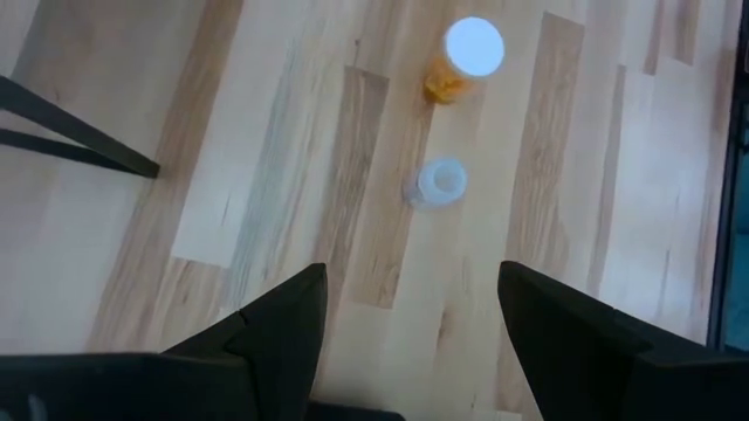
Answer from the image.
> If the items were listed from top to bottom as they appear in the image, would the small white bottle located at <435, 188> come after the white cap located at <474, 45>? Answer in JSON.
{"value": "yes"}
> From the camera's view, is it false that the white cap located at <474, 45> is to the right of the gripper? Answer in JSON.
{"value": "no"}
